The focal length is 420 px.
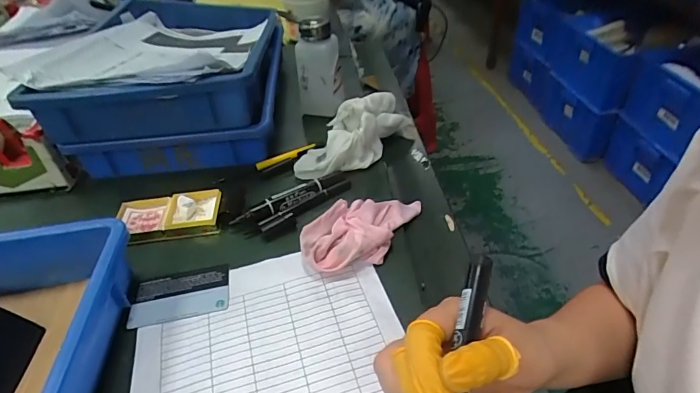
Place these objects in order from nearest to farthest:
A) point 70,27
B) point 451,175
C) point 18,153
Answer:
1. point 18,153
2. point 70,27
3. point 451,175

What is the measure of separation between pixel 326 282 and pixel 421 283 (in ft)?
0.285

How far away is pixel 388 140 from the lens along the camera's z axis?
555mm

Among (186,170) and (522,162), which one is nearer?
(186,170)

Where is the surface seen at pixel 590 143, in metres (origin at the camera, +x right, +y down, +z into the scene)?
(0.906, -0.199, 1.591)

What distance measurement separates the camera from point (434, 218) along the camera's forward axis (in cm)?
45.1

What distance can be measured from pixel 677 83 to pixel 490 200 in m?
0.669

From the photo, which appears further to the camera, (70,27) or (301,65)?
(70,27)

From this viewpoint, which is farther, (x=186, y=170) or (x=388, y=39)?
(x=388, y=39)

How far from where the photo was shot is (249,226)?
0.428 metres

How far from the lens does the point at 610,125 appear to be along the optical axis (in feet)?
4.999

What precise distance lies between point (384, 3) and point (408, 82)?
1.224 ft

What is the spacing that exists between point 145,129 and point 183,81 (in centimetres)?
8.2

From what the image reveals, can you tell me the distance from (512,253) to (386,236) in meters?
1.059

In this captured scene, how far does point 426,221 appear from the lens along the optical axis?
0.448m

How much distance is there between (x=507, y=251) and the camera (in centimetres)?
133.9

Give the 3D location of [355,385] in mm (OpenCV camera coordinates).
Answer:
(4, 139, 308)

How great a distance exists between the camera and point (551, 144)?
1.716m

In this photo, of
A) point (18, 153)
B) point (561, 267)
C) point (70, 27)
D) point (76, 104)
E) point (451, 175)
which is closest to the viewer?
point (76, 104)

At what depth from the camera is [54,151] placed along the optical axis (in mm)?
477

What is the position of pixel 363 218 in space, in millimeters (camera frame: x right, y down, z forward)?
(13, 21, 412)

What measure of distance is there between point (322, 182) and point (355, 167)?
52 millimetres

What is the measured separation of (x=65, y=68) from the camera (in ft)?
1.580
